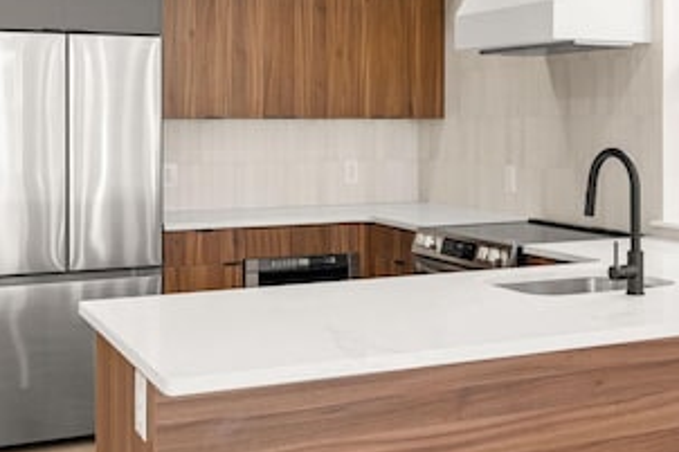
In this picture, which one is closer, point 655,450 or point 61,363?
point 655,450

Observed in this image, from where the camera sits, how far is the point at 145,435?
7.17 ft

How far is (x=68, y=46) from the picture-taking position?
4174mm

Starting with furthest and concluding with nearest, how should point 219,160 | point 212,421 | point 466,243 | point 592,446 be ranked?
point 219,160
point 466,243
point 592,446
point 212,421

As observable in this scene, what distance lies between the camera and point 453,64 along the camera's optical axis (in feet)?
17.4

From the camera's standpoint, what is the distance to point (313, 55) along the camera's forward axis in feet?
16.5

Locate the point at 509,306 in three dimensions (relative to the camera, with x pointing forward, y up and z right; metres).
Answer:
(2.56, -0.19, 0.41)

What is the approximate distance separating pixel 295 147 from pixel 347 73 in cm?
52

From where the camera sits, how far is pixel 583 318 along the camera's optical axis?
2.42 m

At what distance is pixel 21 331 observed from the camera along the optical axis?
4.24 m

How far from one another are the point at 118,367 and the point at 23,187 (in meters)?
1.92

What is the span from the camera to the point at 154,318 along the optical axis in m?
2.42

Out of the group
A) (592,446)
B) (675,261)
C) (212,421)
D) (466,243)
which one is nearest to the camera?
(212,421)

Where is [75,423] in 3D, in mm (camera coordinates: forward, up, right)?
(4335, -782, -1052)

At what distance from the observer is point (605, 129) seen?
164 inches

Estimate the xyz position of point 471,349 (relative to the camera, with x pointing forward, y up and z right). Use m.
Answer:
(2.16, -0.25, 0.27)

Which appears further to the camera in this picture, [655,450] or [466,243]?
[466,243]

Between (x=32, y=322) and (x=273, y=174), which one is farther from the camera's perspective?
(x=273, y=174)

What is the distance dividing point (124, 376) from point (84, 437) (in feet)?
6.97

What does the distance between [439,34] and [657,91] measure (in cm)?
167

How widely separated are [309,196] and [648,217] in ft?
6.56

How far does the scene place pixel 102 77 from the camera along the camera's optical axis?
424 centimetres

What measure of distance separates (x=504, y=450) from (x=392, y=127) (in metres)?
3.35
